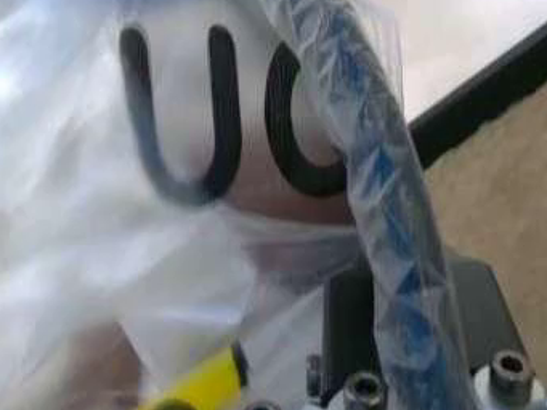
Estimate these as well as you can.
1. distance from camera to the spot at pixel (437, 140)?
54.4 cm
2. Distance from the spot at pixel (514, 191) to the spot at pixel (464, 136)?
7.7 cm
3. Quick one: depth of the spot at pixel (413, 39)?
49.0 cm
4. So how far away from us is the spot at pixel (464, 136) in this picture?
54.5 cm
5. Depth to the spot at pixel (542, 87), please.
52.5 cm
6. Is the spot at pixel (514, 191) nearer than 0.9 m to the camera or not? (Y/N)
Y
